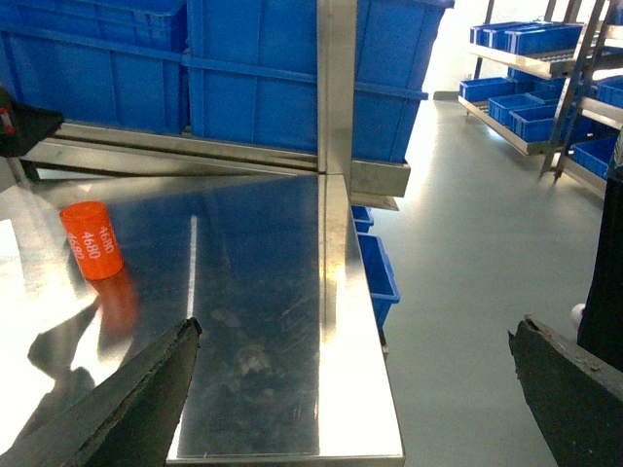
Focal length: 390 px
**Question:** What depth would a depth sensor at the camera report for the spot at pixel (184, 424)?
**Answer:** around 30.7 cm

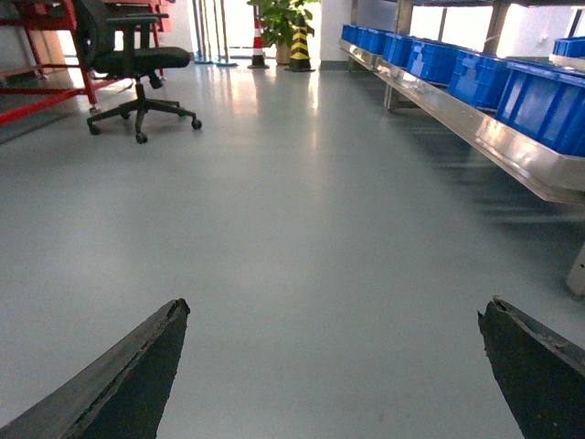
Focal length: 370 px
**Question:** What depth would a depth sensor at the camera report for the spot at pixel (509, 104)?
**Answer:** around 104.6 cm

